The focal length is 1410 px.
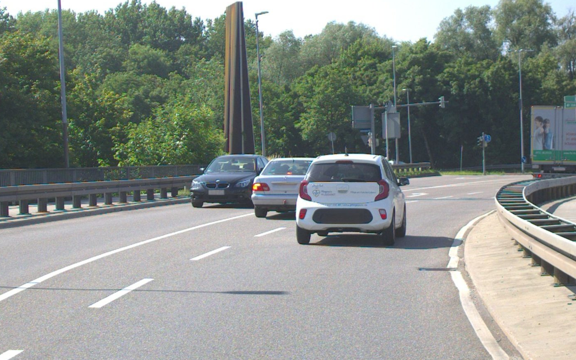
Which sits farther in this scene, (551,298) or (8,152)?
(8,152)

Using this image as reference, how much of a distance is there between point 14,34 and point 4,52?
83cm

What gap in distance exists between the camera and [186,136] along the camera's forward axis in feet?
184

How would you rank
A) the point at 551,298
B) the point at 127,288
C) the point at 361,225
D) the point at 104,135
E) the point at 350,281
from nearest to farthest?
the point at 551,298
the point at 127,288
the point at 350,281
the point at 361,225
the point at 104,135

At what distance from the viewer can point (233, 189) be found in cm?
3909

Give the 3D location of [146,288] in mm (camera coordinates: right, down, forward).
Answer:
(-1594, 1213, 15808)

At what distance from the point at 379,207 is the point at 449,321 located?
30.7ft

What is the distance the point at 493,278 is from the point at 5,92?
94.0 feet

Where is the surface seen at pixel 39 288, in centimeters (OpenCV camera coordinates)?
(-277, 121, 1571)

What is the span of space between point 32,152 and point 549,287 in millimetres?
30765

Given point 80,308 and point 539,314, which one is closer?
point 539,314

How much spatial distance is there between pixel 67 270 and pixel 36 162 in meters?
28.2

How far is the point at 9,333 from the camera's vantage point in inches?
466

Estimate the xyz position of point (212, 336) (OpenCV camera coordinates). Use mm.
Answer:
(-633, 1308, 11864)

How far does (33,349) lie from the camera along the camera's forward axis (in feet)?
36.1

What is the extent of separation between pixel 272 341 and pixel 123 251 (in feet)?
33.9

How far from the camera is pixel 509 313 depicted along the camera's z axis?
13178 millimetres

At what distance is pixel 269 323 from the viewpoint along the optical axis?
1269 cm

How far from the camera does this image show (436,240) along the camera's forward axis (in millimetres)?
25222

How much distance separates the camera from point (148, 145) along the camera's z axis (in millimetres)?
53803

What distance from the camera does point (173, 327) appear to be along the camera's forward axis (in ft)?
41.0

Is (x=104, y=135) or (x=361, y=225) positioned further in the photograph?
(x=104, y=135)

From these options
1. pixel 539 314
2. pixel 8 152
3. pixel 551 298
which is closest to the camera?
pixel 539 314
